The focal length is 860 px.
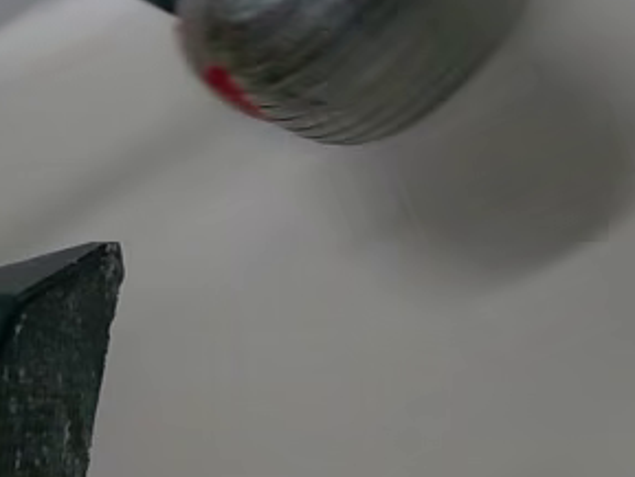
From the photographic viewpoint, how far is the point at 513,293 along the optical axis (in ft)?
0.635

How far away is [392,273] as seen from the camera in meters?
0.211

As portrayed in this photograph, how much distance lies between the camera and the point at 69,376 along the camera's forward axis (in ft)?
0.279

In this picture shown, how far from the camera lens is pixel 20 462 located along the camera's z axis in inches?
2.84

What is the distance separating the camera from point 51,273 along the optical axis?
0.083 metres

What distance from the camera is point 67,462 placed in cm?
8.4

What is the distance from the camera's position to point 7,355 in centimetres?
6.9

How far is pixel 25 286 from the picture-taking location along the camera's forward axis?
77 mm
